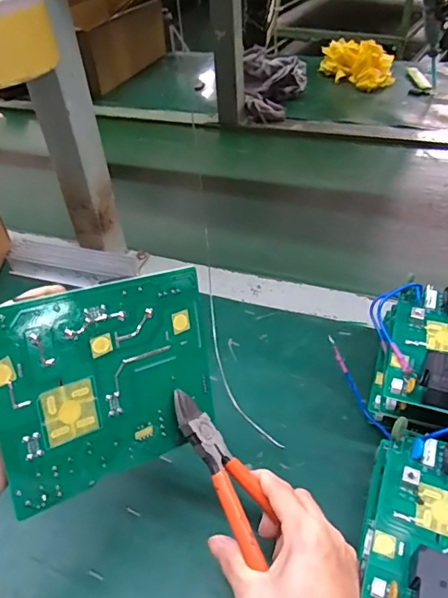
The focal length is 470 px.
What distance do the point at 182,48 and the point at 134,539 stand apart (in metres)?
1.337

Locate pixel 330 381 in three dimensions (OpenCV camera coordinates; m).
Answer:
(0.095, 0.074, 0.420)

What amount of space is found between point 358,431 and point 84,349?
23.8 centimetres

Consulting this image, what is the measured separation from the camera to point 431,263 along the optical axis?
0.544m

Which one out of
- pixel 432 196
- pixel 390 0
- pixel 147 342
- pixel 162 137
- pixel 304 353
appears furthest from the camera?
pixel 390 0

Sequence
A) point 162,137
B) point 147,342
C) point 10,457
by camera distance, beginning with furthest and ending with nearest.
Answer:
point 162,137
point 147,342
point 10,457

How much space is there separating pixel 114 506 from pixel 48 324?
0.179m

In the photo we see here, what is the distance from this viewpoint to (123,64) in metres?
1.050

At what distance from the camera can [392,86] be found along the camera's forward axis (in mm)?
938

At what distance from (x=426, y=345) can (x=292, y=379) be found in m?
0.125

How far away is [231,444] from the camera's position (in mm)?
384

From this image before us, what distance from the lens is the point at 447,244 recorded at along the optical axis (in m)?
0.554

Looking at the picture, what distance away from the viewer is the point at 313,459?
37.1cm

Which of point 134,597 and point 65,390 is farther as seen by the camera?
point 134,597

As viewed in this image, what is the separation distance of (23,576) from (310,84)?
0.978m

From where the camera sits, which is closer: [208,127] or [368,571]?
[368,571]

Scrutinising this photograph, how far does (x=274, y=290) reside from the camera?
52.0cm

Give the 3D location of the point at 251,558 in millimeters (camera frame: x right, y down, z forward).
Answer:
(15, 145, 262)

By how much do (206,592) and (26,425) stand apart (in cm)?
16.8

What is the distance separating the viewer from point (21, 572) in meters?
0.322

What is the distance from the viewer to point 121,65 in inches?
41.34

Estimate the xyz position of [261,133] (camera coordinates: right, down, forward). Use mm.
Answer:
(67, -298, 843)

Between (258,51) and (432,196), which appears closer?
(432,196)
